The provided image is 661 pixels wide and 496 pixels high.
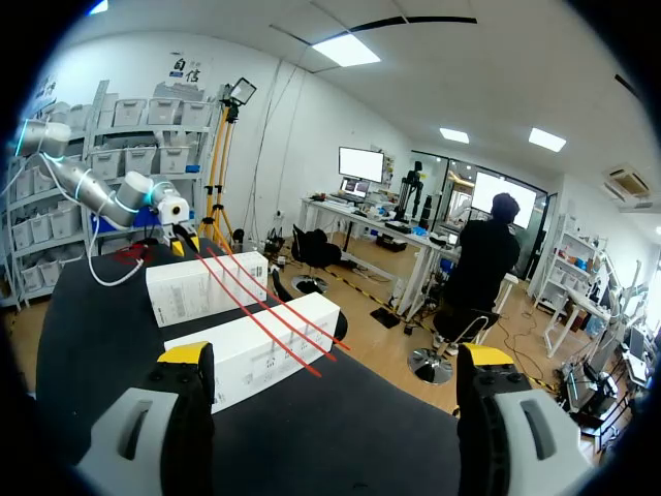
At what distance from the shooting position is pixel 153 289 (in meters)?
0.294

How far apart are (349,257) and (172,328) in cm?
243.7

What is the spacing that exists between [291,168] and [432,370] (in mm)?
2955

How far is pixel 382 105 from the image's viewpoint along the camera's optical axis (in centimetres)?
336.1

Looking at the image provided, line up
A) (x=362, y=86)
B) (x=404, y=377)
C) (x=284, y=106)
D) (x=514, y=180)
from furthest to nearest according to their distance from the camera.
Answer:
(x=514, y=180) > (x=362, y=86) > (x=284, y=106) > (x=404, y=377)

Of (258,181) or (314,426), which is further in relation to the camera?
(258,181)

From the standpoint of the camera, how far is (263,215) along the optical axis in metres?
2.862

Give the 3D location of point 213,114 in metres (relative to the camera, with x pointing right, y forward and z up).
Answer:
(-1.077, 1.400, 1.219)

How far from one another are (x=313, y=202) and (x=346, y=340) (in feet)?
5.067

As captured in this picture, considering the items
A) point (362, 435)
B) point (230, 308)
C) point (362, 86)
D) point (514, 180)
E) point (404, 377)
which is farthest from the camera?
point (514, 180)

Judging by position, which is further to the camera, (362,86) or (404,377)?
(362,86)

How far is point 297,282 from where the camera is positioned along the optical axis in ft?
7.213

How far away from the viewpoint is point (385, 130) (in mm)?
4322

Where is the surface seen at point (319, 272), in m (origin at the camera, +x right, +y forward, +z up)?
(-0.189, 2.517, -0.223)

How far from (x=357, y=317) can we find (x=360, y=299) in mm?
332

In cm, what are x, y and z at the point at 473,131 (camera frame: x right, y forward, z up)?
(256.0, 298.8, 225.4)

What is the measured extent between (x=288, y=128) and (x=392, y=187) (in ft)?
11.947

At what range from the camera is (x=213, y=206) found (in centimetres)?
189.7

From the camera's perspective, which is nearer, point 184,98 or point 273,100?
point 184,98

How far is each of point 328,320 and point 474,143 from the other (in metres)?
5.007

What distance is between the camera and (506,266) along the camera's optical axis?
1014mm

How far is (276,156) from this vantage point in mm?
2649

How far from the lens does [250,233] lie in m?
2.792
